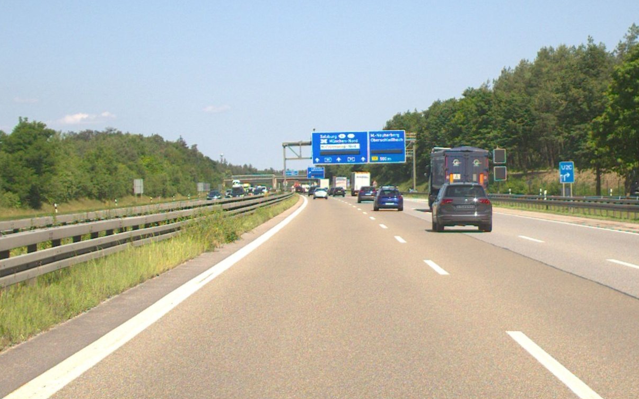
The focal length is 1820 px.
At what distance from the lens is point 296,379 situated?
13843mm

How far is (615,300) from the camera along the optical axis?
75.8ft

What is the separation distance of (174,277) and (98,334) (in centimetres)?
1015

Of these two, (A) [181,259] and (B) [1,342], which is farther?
(A) [181,259]

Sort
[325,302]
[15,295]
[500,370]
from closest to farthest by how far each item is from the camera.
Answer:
[500,370] → [15,295] → [325,302]

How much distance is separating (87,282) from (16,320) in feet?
13.6

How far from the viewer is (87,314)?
2042 cm

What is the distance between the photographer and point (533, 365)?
14902 millimetres

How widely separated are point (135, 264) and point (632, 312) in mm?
8418

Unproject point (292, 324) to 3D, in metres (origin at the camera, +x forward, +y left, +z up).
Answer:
(18.93, 0.28, -1.30)

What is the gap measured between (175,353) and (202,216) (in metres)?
25.8

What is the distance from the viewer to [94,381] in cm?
1370

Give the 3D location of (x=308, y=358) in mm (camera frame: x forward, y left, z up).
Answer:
(15543, 93, -1349)

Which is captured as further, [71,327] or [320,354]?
[71,327]

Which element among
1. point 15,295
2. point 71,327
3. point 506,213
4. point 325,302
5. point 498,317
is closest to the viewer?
point 15,295

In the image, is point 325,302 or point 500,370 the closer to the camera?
point 500,370

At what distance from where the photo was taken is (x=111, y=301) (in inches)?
884

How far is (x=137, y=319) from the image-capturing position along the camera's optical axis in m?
19.5

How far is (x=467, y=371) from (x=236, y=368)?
186 cm

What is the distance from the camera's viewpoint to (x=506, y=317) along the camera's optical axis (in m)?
19.9

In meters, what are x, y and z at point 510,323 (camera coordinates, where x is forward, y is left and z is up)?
(19.27, -2.04, -1.31)

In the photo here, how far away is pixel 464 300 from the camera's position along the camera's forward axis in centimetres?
2293

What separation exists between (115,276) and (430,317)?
567cm
